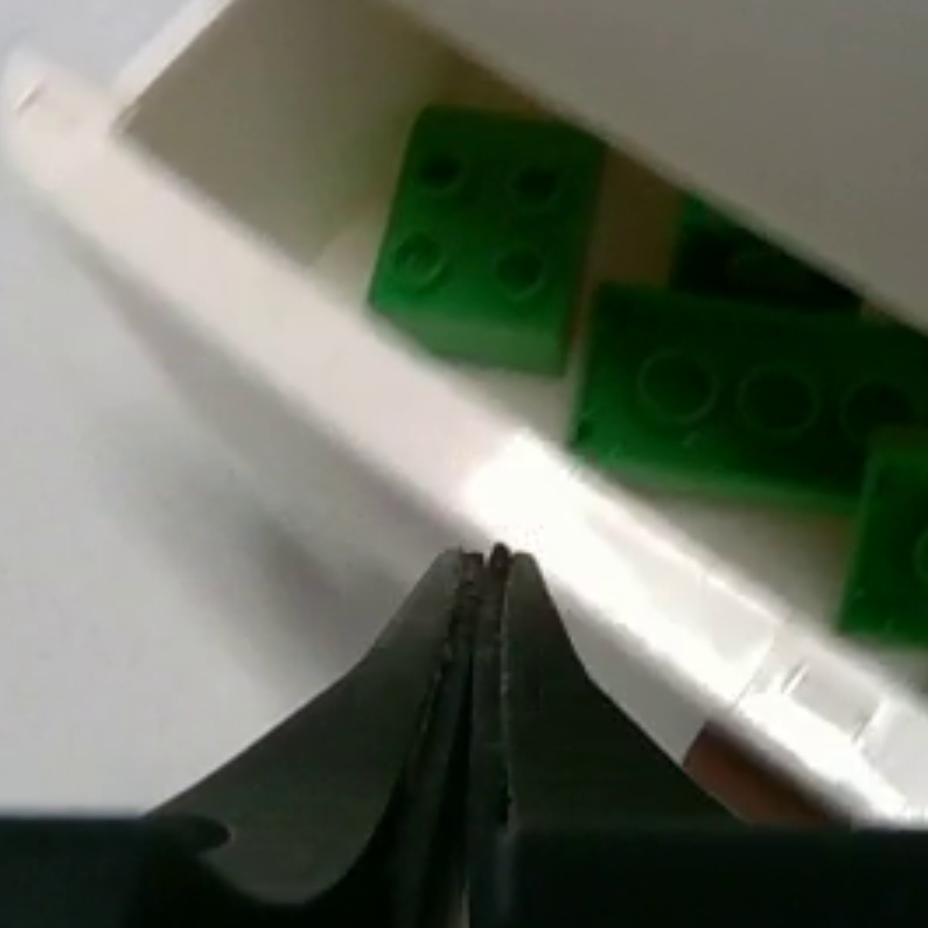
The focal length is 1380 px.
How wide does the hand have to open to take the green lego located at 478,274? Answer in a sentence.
It's about 0.032 m across.

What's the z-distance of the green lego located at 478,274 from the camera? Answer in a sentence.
The camera is 0.218 m from the green lego located at 478,274.

